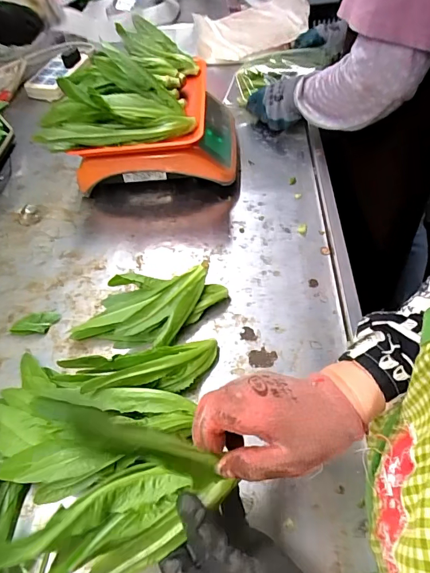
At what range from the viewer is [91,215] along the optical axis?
72.5 cm

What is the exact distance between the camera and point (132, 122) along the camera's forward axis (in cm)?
62.4

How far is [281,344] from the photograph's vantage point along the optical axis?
0.540 meters

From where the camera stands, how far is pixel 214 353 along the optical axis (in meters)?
0.524

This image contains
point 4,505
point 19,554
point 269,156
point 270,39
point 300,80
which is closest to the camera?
point 19,554

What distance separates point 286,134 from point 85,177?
40.4 centimetres

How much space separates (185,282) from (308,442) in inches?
12.14

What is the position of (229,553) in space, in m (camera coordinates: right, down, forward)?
(0.010, 0.192, 0.288)

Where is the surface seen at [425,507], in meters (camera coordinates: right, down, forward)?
(0.111, 0.116, 0.211)

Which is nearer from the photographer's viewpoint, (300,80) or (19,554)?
(19,554)

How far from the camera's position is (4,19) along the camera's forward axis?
88.2 cm

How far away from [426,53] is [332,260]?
0.947 feet

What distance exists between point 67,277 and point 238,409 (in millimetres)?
434

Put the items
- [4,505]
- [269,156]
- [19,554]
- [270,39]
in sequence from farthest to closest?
1. [270,39]
2. [269,156]
3. [4,505]
4. [19,554]

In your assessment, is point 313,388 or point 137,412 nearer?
point 313,388

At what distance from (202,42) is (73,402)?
0.921m

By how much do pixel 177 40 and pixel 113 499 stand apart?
122.8cm

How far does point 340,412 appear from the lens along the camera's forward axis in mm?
309

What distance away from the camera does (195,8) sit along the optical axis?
1.259 metres

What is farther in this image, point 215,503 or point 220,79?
point 220,79

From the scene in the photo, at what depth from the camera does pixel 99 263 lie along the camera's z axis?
654 millimetres

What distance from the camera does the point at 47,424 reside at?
17.29 inches

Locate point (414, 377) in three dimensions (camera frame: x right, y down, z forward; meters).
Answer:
(0.142, 0.065, 0.284)
